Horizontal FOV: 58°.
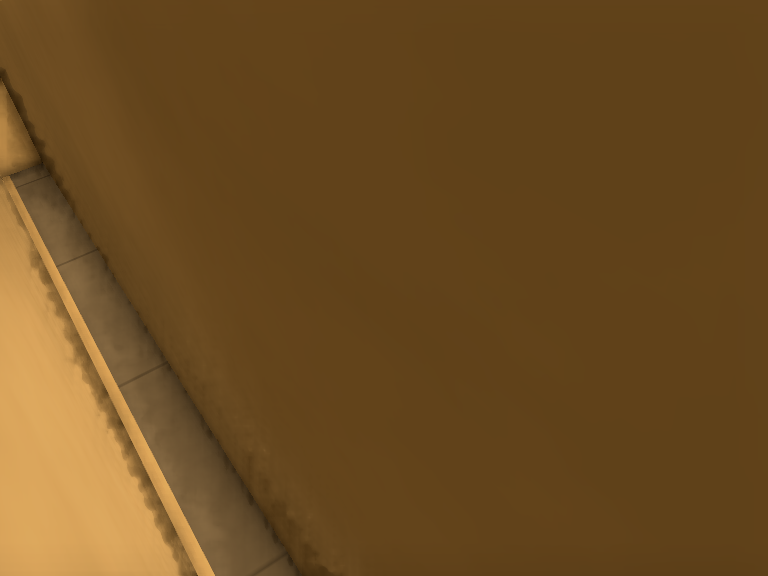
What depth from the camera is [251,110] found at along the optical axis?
0.902 feet

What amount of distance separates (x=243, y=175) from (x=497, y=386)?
0.179 m

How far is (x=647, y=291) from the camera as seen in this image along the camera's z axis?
0.429 feet

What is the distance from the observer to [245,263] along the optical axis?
0.404m

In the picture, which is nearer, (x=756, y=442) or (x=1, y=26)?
(x=756, y=442)

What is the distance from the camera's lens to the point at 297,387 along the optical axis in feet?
1.427

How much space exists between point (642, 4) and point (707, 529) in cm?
10.8

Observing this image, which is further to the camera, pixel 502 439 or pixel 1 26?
pixel 1 26

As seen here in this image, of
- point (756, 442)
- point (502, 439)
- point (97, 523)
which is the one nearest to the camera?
point (756, 442)

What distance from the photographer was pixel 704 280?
0.118 m

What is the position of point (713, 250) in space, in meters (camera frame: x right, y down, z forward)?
(0.054, -0.006, 0.113)

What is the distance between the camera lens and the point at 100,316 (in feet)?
4.831

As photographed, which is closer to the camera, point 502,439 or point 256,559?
point 502,439

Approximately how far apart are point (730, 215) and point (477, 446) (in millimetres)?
143

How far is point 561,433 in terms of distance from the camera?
0.596ft

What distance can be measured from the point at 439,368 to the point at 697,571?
9.8cm

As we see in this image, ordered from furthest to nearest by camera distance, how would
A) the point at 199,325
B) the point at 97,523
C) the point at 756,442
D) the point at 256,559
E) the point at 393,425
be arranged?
the point at 256,559
the point at 199,325
the point at 393,425
the point at 97,523
the point at 756,442

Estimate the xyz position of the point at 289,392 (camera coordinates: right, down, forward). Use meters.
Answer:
(-0.063, 0.070, 0.464)

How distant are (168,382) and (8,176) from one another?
45.25 inches

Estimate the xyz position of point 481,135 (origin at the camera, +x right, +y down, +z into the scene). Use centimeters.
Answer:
(2.2, -3.4, 15.3)

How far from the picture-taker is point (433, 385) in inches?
9.53

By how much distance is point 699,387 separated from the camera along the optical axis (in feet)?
0.428

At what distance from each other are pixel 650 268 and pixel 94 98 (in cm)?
60.0
